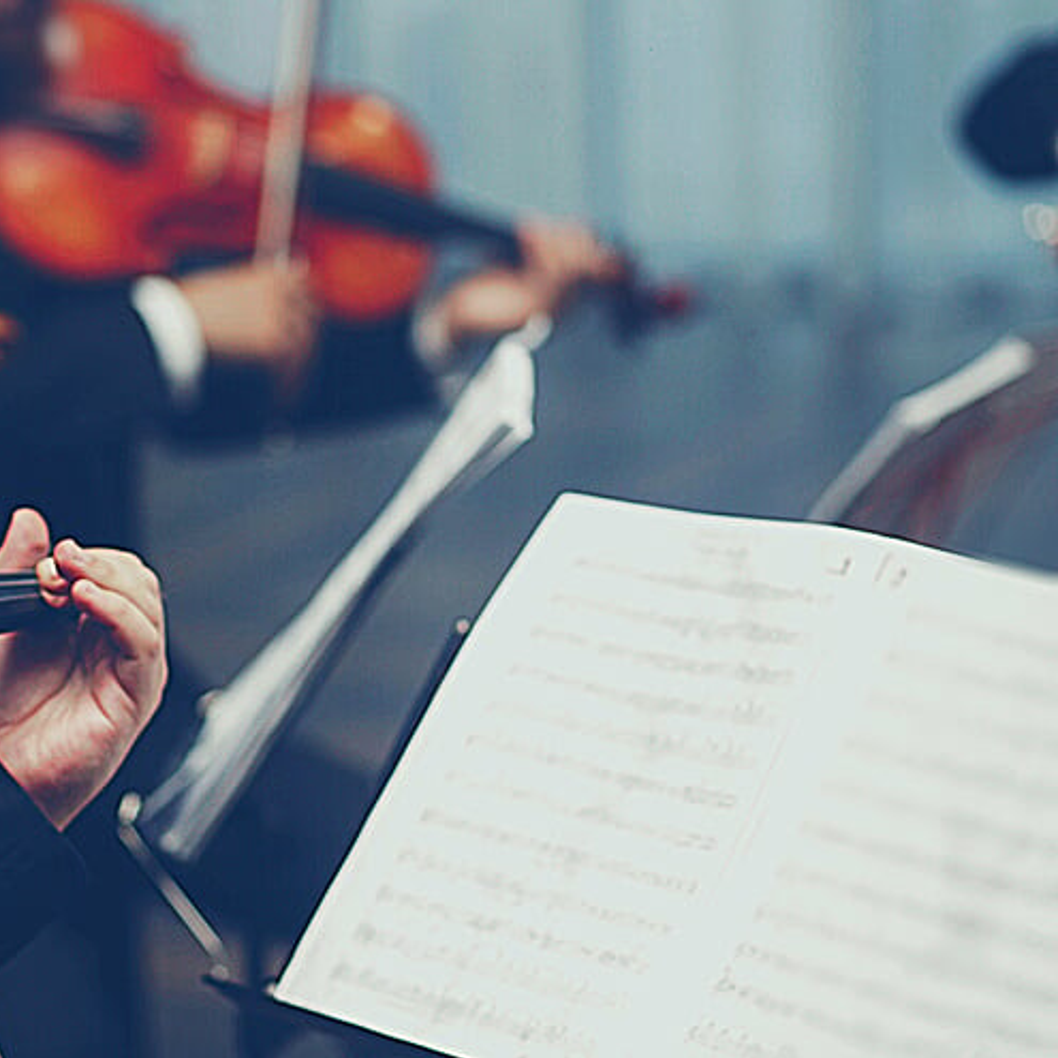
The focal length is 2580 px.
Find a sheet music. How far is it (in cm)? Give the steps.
Location: (336, 605)
Opposite edges: (157, 845), (529, 358)
Size in the image = sqrt((529 - 157)^2 + (845 - 358)^2) = 613 px
True size: about 31.2 cm
Depth = focal length * true size / size in the image = 2580 * 31.2 / 613 = 131.3 cm
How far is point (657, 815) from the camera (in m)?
1.14
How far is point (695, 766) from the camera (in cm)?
113.8
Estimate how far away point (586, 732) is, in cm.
116.3
